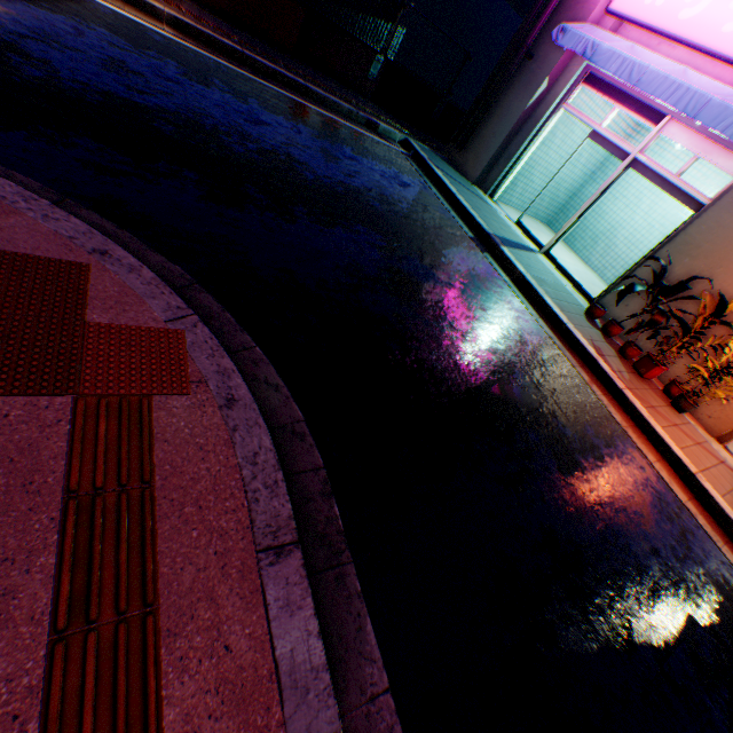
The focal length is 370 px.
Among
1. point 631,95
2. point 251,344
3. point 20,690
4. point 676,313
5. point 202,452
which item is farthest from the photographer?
point 631,95

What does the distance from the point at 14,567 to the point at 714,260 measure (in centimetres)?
904

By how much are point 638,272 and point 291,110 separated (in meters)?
7.45

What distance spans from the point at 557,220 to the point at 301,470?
1243 cm

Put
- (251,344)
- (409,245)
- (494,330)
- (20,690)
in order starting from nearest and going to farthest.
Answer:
(20,690)
(251,344)
(494,330)
(409,245)

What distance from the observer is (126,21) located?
592cm

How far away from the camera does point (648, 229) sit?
9.59 metres

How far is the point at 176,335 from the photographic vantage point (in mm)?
2279

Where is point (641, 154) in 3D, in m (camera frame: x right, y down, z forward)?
(5.47, -4.22, 7.28)

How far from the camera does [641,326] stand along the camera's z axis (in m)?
6.13

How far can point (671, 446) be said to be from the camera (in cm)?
508

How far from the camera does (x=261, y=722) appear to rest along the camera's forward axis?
137 cm

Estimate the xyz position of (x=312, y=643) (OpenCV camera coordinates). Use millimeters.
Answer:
(-239, 1213, 1607)

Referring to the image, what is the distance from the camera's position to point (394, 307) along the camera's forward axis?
4242mm

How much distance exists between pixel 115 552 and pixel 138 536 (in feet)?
0.30

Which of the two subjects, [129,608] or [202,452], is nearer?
[129,608]

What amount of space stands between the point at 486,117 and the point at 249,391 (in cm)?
1094

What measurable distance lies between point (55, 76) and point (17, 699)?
542 centimetres

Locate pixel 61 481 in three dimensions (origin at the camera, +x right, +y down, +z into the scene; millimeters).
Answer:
(-1283, 484, 1541)

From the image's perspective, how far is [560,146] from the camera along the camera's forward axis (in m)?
9.66

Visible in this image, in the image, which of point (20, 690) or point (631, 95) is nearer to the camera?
point (20, 690)

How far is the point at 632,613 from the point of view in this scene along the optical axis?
9.75 ft

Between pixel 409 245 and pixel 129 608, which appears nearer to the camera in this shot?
pixel 129 608
